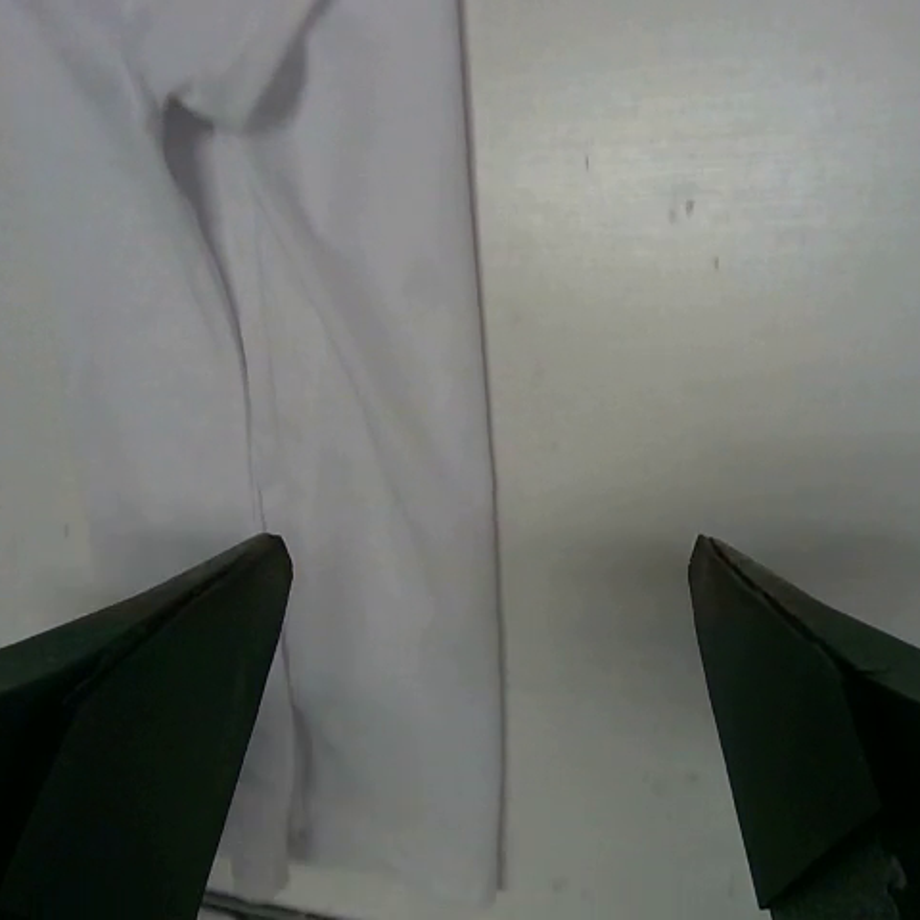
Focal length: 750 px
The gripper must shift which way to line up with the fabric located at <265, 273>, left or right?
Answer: Left
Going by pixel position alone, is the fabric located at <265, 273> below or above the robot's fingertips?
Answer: Above
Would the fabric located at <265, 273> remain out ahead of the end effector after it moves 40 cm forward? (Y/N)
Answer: N
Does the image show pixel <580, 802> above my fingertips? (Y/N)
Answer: N
